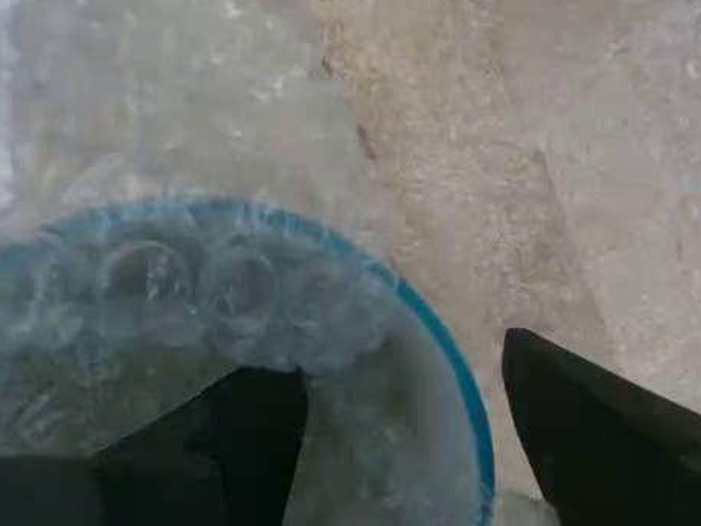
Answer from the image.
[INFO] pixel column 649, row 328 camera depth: 19cm
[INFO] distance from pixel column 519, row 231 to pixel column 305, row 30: 10cm
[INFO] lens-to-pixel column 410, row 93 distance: 17cm
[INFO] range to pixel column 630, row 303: 19cm
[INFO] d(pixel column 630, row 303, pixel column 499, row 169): 7cm
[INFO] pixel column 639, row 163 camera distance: 18cm
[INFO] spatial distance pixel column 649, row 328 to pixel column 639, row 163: 6cm
